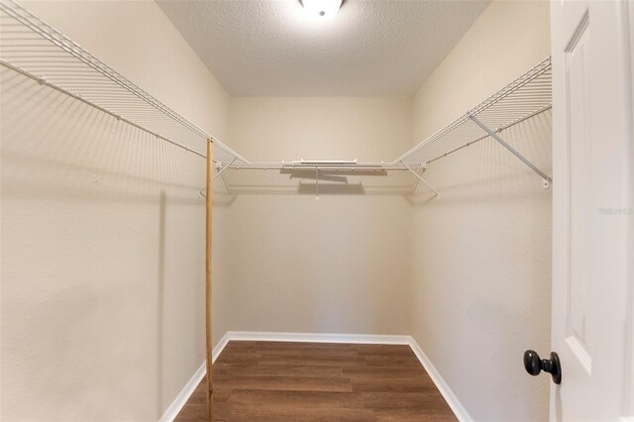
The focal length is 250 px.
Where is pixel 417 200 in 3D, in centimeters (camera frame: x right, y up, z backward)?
(98, 10, -244)

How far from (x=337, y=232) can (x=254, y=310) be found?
120 centimetres

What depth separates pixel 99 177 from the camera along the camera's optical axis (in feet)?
3.51

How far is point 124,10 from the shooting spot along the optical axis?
3.93ft

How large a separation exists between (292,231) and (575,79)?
7.46 ft

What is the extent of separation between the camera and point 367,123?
103 inches

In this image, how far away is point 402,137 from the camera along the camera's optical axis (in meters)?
2.62

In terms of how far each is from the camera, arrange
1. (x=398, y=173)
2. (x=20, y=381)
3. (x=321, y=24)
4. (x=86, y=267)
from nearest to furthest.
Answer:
(x=20, y=381)
(x=86, y=267)
(x=321, y=24)
(x=398, y=173)

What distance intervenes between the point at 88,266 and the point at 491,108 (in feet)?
6.29

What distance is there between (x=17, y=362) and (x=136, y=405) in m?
0.75

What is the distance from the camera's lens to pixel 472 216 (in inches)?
61.1

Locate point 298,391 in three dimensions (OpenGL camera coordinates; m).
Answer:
(-0.14, -1.34, -1.86)

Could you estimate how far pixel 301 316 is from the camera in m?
2.61

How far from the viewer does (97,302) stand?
42.0 inches

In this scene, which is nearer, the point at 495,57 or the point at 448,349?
the point at 495,57

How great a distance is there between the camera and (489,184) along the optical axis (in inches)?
54.4

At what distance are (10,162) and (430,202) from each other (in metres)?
2.38

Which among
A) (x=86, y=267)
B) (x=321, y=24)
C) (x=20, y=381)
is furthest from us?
(x=321, y=24)

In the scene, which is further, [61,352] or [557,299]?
[61,352]

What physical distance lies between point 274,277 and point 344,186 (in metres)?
1.20

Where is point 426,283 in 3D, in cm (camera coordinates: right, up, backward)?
(97, -65, -223)

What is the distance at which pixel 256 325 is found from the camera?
263 cm

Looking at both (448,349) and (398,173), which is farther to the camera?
(398,173)
